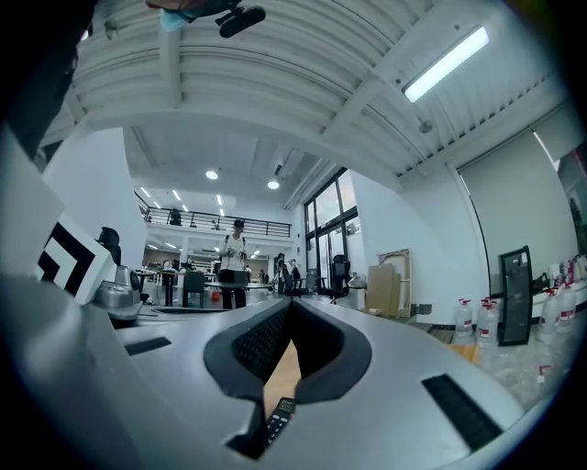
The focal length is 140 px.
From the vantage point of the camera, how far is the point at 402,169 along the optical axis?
82.43 inches

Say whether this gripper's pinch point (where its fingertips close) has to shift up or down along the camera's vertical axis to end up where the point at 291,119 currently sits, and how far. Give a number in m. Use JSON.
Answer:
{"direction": "up", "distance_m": 1.385}

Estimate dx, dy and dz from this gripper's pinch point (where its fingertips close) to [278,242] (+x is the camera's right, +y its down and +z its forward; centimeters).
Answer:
(-71.4, 50.6, 651.6)

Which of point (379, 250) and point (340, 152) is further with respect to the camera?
point (379, 250)

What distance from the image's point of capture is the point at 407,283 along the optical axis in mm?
1867

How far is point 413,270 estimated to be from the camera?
6.298ft

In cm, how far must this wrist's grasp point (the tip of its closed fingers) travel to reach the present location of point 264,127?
170.8

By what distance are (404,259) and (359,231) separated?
163.9 centimetres

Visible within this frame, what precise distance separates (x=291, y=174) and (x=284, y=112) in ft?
14.571

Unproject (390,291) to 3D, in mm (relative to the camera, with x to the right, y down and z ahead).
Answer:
(1722, 1071, 2059)

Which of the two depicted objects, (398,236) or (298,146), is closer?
(298,146)

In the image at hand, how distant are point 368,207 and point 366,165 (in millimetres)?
1435

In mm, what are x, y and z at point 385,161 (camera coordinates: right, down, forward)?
(1568, -1191, 1956)

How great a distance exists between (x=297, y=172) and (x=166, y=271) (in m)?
5.543

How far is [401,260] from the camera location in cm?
213.3

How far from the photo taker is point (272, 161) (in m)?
4.796

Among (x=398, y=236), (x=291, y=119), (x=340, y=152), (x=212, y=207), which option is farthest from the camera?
(x=212, y=207)

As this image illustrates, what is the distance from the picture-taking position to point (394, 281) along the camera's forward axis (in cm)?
206.6

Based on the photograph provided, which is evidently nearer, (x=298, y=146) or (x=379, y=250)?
(x=298, y=146)

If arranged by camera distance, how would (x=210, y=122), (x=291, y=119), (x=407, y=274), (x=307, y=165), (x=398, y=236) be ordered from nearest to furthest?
(x=210, y=122) → (x=291, y=119) → (x=407, y=274) → (x=398, y=236) → (x=307, y=165)

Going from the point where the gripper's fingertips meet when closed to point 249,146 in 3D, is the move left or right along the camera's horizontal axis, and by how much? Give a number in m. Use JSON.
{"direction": "left", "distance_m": 1.525}

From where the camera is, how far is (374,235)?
2.800m

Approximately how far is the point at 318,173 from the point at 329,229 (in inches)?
86.76

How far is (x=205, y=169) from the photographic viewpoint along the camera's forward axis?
513.4cm

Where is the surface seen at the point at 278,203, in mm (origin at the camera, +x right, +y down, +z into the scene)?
(-766, -1428, 6994)

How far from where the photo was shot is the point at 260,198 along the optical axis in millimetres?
6528

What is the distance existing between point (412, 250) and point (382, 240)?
2.227 ft
